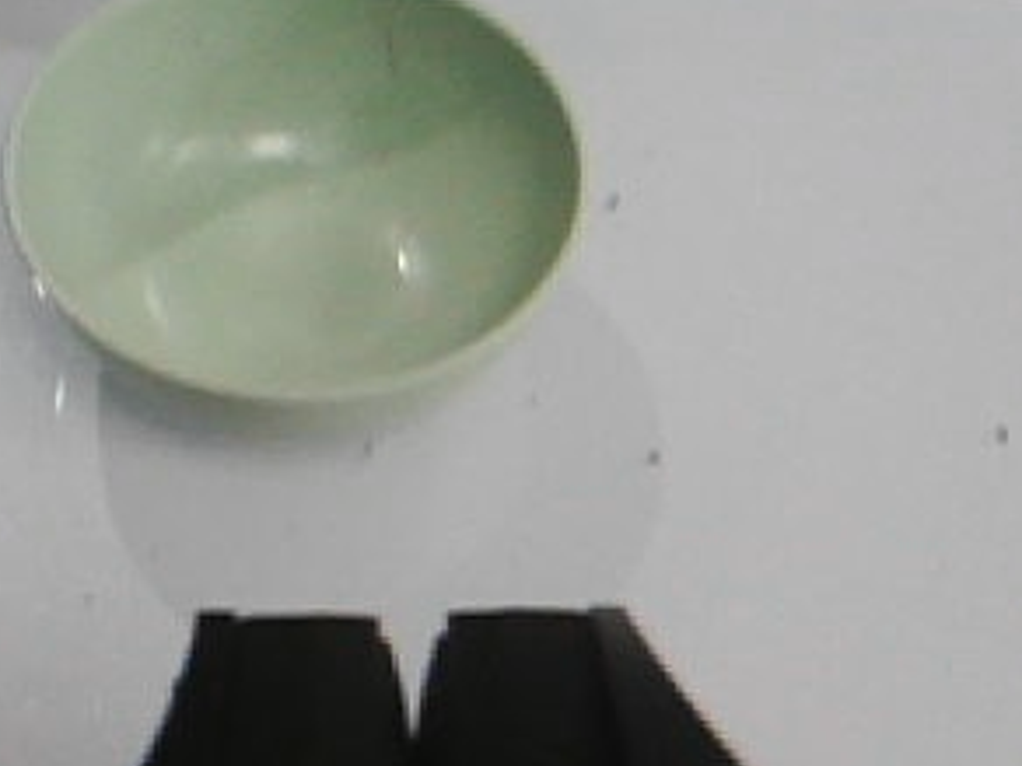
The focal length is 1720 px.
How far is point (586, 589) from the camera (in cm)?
40.6
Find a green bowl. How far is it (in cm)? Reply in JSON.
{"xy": [295, 176], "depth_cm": 47.4}
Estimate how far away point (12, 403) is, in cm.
42.6
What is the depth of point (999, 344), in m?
0.455
